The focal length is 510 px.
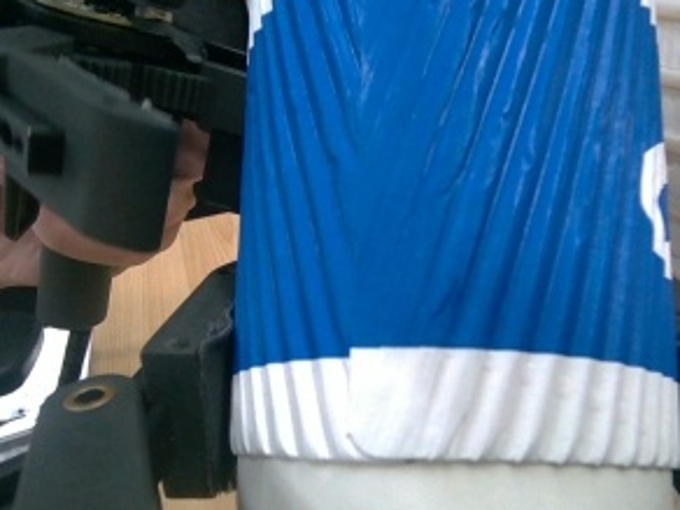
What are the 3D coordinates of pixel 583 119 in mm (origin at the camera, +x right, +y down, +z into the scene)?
(28, -16, 57)

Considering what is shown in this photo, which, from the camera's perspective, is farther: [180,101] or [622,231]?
[180,101]

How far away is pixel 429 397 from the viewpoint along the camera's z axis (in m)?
0.054

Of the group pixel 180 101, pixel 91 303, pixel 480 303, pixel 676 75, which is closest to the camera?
pixel 480 303

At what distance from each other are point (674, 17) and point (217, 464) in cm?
13.1

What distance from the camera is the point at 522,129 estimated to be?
5.6 centimetres

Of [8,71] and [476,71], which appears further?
[8,71]

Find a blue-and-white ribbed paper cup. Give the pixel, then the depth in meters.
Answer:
[457, 215], 0.055 meters

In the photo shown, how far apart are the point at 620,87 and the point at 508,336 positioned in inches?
1.32

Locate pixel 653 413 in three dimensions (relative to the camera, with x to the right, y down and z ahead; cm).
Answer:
(3.7, 1.9, 5.7)

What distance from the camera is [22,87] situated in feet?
0.383

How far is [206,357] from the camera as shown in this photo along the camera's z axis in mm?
67

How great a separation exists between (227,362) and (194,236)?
1.342 ft

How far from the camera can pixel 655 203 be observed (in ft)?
0.194

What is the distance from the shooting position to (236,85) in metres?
0.165

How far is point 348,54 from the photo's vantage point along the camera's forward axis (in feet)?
0.191

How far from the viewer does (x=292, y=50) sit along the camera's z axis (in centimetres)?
6.3

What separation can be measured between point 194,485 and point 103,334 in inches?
11.86
